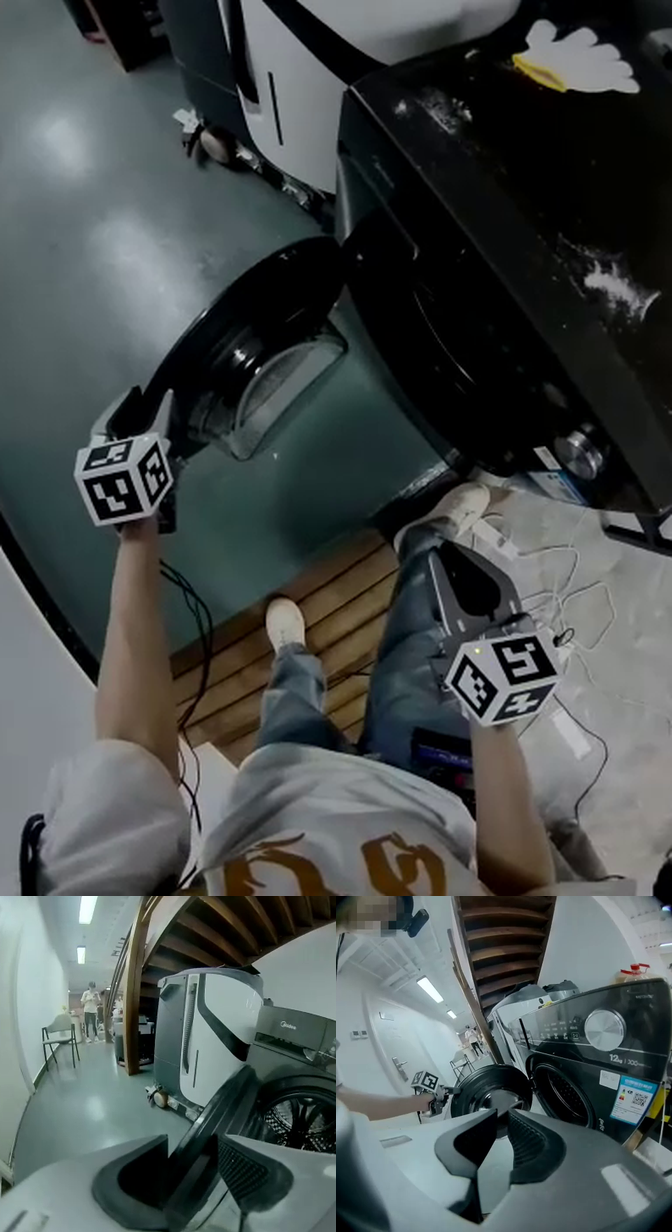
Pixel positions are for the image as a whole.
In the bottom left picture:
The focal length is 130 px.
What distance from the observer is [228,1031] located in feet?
1.886

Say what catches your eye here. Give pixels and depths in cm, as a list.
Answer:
- white appliance (199, 1041): 67.1 cm

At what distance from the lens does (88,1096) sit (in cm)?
121.8

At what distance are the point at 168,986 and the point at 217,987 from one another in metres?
0.316

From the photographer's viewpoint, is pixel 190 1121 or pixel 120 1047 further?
pixel 120 1047

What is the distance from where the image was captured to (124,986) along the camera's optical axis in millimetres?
1279

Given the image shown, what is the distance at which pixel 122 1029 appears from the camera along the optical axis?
1.613 m

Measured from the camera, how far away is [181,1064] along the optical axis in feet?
2.564

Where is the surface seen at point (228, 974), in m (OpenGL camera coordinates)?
(0.279, 0.451, -0.515)

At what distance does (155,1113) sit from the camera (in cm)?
103.4

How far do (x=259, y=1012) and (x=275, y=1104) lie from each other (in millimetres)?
302

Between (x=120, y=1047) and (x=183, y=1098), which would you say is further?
(x=120, y=1047)

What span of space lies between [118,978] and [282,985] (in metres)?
2.224

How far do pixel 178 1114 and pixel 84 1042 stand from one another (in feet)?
11.473

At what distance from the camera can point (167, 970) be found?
4.357ft

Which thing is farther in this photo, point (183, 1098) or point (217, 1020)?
point (183, 1098)

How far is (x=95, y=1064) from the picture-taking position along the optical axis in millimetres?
1954

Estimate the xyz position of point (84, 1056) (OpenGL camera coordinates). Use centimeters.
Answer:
(-157.5, 15.7, -227.0)
